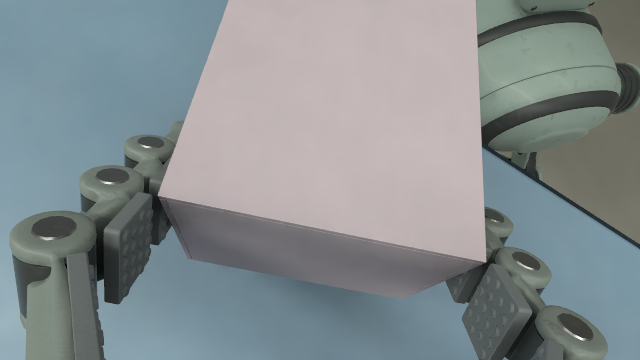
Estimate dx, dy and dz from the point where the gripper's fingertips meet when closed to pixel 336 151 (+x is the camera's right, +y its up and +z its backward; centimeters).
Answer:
(0.5, 1.2, 3.3)

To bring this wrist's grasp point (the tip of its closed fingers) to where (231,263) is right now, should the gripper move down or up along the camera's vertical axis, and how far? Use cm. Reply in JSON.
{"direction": "down", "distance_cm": 2.9}

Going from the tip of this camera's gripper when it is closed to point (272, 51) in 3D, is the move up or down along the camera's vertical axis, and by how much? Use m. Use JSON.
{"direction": "up", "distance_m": 0.045}

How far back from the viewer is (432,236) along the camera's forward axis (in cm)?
11.1

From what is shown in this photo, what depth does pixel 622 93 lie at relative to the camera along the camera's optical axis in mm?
675

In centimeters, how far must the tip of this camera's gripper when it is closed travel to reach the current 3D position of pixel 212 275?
8.5

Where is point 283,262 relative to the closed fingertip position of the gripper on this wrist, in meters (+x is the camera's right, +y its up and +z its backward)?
(-0.013, -0.026, 0.008)

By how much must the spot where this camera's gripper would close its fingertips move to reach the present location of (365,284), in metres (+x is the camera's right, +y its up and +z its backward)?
(0.017, -0.036, -0.004)

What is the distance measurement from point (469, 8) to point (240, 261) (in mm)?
131

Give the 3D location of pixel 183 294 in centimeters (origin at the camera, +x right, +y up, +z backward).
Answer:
(-6.6, -5.6, -19.5)

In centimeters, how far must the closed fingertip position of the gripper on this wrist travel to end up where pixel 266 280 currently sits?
7.6

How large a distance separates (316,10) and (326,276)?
0.316ft

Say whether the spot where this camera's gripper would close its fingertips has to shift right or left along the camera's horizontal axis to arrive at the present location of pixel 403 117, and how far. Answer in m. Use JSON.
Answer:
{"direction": "right", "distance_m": 0.026}

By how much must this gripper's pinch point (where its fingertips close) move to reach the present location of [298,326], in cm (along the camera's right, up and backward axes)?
(-1.1, -6.9, -4.8)

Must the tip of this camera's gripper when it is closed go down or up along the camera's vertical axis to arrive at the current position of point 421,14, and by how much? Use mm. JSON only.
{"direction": "up", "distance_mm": 65}

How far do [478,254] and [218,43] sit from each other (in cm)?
10.0

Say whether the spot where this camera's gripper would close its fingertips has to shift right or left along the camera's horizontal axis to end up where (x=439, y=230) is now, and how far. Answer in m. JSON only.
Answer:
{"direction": "right", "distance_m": 0.033}

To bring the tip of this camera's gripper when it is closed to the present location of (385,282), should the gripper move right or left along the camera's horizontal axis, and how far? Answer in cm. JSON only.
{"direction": "right", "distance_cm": 2.4}

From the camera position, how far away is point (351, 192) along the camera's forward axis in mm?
112

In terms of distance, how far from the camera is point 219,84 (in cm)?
12.0
